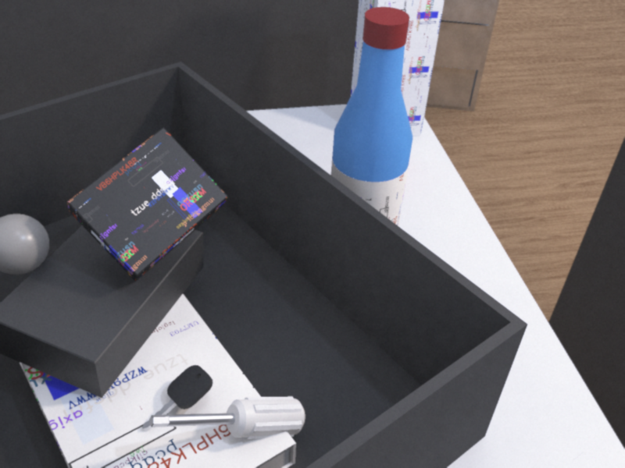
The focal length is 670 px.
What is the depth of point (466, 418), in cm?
41.6
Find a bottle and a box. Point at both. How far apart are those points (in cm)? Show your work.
Bottle: at (376, 118), depth ≈ 47.2 cm
Box: at (147, 203), depth ≈ 46.1 cm
Difference across the image ≈ 17.2 cm
Depth difference = 47.2 − 46.1 = 1.1 cm
Straight-line distance = √(difference across the image² + depth difference²) = √(17.2² + 1.1²) = 17.2 cm
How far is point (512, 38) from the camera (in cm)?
237.5
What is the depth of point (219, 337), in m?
0.524
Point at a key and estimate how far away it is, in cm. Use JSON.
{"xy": [186, 390], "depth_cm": 43.8}
